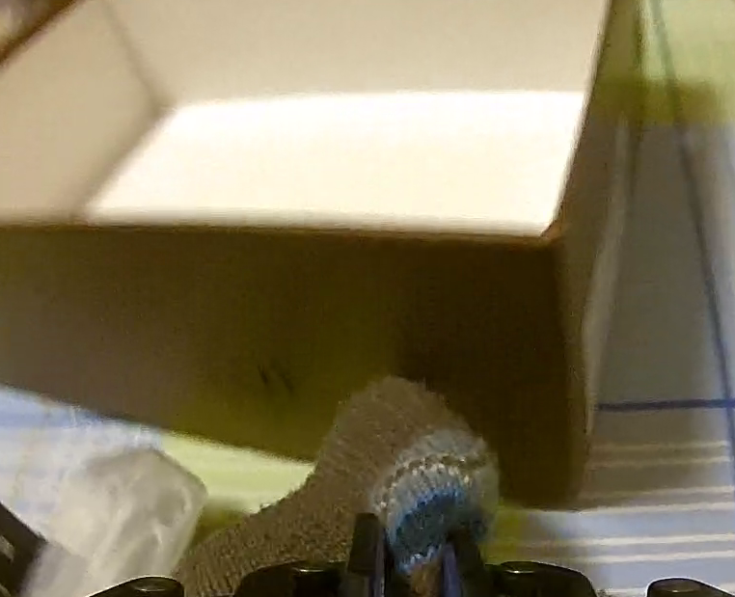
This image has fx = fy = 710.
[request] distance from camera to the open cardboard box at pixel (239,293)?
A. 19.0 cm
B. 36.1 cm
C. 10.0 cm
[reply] A
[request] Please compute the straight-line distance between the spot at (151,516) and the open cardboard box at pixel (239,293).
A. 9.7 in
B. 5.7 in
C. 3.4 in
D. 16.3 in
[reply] C
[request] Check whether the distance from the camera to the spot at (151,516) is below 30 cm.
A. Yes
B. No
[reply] A
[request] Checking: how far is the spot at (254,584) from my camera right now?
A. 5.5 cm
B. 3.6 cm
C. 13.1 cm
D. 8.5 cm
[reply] D
